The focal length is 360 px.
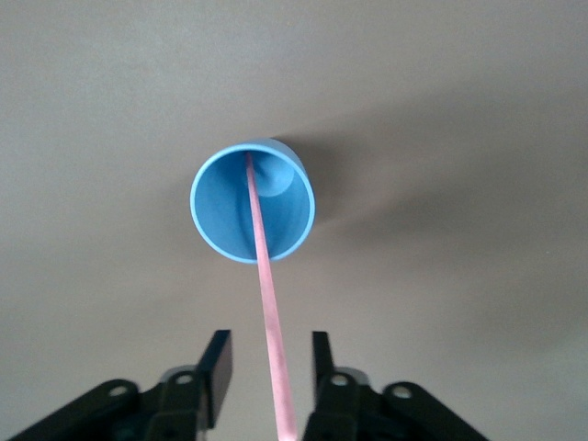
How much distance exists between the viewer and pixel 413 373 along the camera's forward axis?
0.401 m

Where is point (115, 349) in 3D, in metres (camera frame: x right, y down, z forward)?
(-0.203, 0.143, 0.395)

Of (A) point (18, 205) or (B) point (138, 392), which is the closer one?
(B) point (138, 392)

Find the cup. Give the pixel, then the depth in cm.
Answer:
(220,207), 25.9 cm

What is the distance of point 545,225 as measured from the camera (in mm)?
335

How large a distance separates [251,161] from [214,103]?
60 mm

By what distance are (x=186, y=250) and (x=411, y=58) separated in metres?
0.266

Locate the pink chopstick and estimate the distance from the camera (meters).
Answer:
(268,304), 0.188 meters

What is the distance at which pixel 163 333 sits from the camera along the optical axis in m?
0.386

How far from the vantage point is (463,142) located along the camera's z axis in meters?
0.309

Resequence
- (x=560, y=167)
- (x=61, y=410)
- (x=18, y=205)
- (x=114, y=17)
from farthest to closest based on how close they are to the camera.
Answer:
(x=18, y=205), (x=560, y=167), (x=114, y=17), (x=61, y=410)

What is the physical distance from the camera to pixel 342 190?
32.6 cm

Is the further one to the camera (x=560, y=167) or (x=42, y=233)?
(x=42, y=233)

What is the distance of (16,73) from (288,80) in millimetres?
228

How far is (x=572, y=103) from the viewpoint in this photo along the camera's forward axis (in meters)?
0.296

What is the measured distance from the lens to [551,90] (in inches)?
11.52

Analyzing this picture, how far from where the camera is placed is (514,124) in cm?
30.3

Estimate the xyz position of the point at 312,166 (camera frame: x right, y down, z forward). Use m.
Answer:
(0.015, -0.049, 0.319)

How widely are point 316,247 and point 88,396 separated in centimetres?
25.5
